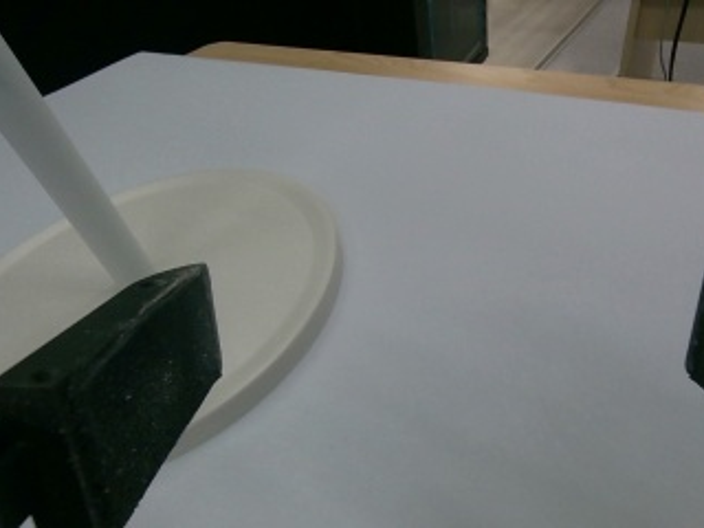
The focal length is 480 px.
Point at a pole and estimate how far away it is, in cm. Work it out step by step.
Position in the image: (49, 155)
Edges: (22, 160), (64, 132)
Span in the image = sqrt((64 - 22)**2 + (160 - 132)**2) = 50 px
True span ~ 1.9 cm
Depth = focal length * true span / span in the image = 480 * 1.9 / 50 = 18.2 cm
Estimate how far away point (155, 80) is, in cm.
50.3
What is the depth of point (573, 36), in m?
2.443
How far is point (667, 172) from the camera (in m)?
0.284
